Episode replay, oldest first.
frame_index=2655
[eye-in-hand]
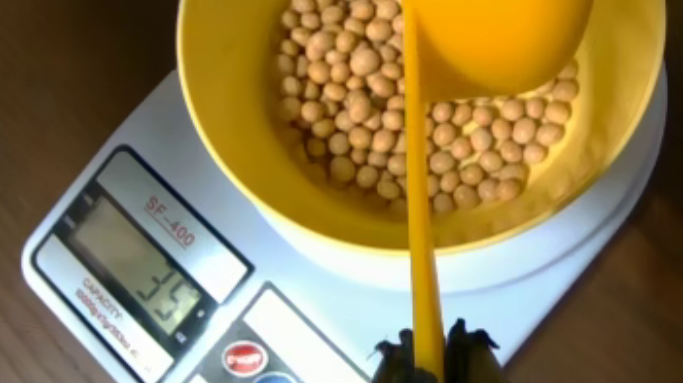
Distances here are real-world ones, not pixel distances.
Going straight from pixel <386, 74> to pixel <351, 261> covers 60 millimeters.
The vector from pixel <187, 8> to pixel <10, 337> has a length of 157 millimeters.
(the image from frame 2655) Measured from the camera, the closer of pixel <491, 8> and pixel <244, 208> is pixel <491, 8>.
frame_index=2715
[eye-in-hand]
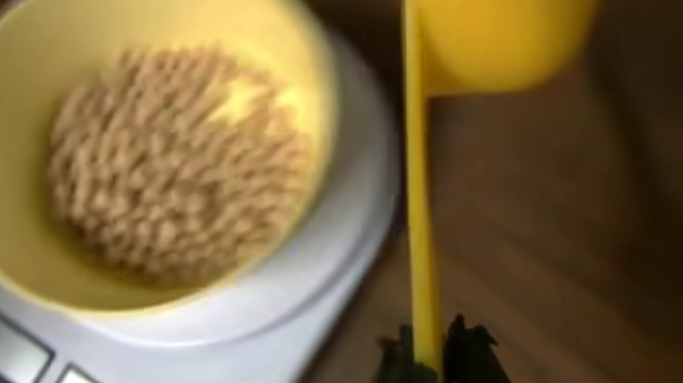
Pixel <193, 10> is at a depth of 227 millimeters.
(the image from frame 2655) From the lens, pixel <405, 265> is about 193 millimeters away.
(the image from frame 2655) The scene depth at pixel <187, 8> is 163 millimeters.
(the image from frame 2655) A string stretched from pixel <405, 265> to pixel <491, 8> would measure 102 millimeters.
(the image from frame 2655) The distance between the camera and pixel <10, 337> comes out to 251 millimeters.
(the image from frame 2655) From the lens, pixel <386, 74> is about 183 millimeters away.
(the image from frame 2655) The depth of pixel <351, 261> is 201 millimeters.
